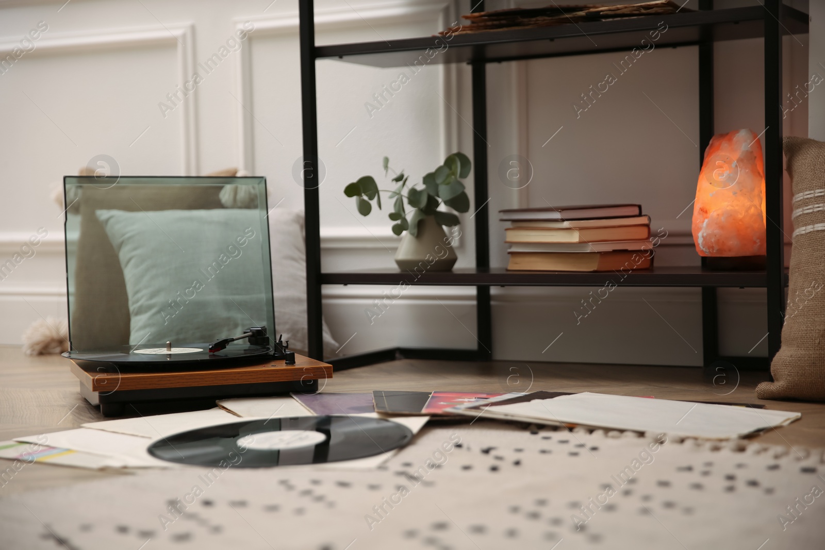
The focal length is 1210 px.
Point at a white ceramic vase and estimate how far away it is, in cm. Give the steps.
Position in the image: (426, 249)
Edges: (395, 256), (449, 243)
Span in the image = sqrt((449 - 395)^2 + (256 - 243)^2) = 56 px
Actual span ≈ 9.9 cm
Distance = focal length * actual span / span in the image = 1210 * 9.9 / 56 = 213.9 cm
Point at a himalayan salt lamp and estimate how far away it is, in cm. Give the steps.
Position in the image: (730, 199)
Edges: (728, 266), (735, 131)
Span in the image = sqrt((735 - 728)^2 + (266 - 131)^2) = 135 px
Actual span ≈ 21.5 cm
Distance = focal length * actual span / span in the image = 1210 * 21.5 / 135 = 192.7 cm
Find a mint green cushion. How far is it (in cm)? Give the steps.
Position in the image: (190, 273)
Edges: (97, 217), (269, 301)
Span in the image = sqrt((269 - 97)^2 + (301 - 217)^2) = 191 px
Actual span ≈ 32.0 cm
Distance = focal length * actual span / span in the image = 1210 * 32.0 / 191 = 202.7 cm
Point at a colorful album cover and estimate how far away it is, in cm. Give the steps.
Position in the image: (453, 401)
Edges: (422, 410), (500, 392)
Span in the image = sqrt((500 - 422)^2 + (410 - 392)^2) = 80 px
Actual span ≈ 11.3 cm
Distance = focal length * actual span / span in the image = 1210 * 11.3 / 80 = 170.9 cm
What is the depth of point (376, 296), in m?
2.425
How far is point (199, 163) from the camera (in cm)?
260.8
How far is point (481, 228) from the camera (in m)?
2.316
